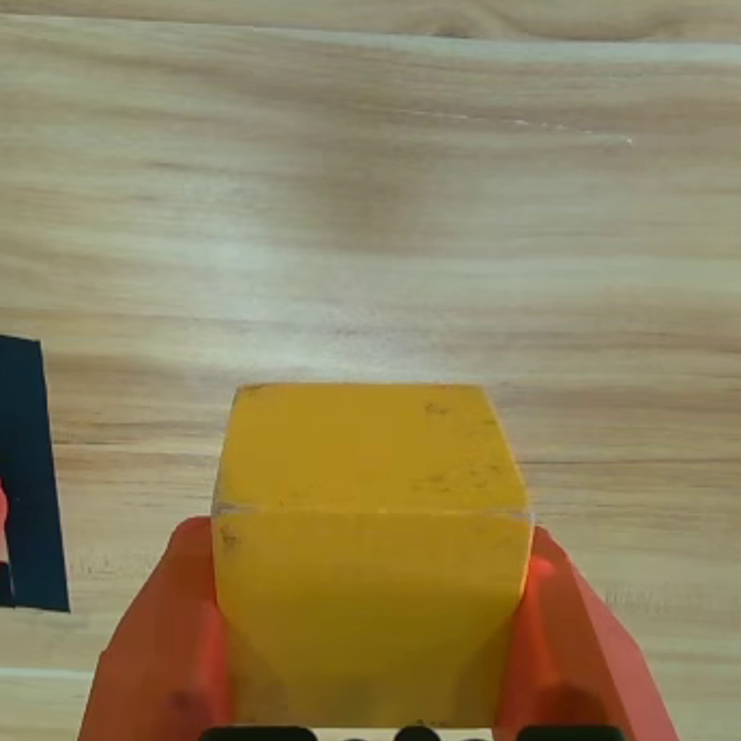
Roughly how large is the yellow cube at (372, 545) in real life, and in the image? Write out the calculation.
Actual span ≈ 5.4 cm
Endpoints: (372, 385), (372, 724)
Apparent span = 724 - 385 = 339 px
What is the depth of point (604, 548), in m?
0.287
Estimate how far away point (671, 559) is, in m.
0.289
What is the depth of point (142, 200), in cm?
23.8
